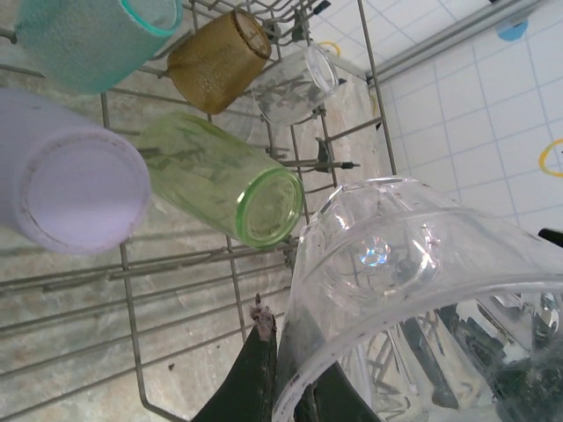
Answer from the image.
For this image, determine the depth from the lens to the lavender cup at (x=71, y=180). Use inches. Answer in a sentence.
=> Relative to the camera, the lavender cup at (x=71, y=180) sits at a depth of 5.9 in.
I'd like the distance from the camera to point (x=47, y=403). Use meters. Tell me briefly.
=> The range from the camera to point (x=47, y=403) is 0.255 m.
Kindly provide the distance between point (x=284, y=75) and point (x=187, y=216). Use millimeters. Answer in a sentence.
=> The segment joining point (x=284, y=75) and point (x=187, y=216) has a length of 185 mm.
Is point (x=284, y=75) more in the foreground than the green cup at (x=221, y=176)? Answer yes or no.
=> No
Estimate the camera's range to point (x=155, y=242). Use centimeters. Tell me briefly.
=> From the lens, point (x=155, y=242) is about 34.0 cm away.
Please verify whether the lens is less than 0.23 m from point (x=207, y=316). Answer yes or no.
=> No
